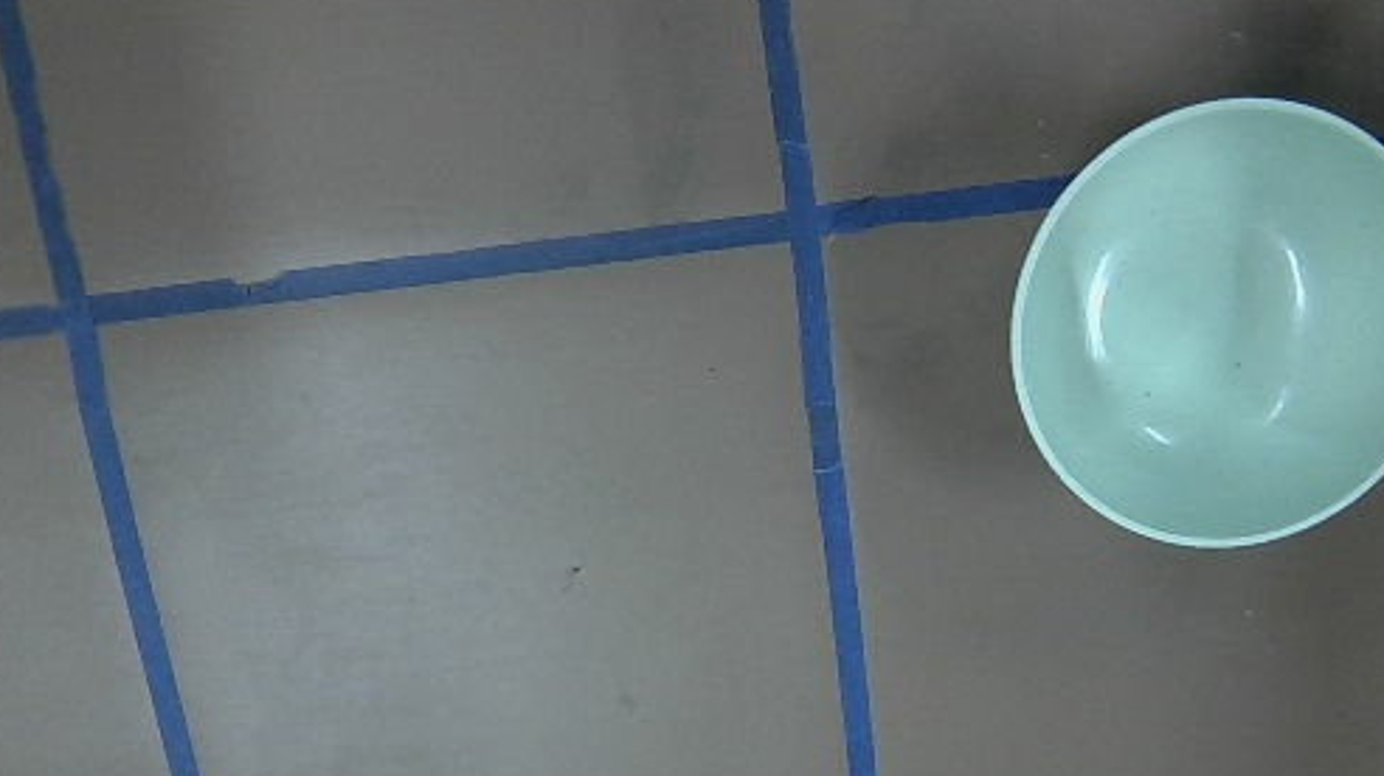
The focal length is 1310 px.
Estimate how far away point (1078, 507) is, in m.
0.463
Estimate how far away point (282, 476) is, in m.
0.449
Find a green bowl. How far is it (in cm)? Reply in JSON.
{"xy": [1233, 319], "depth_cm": 44.4}
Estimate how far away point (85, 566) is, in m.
0.454
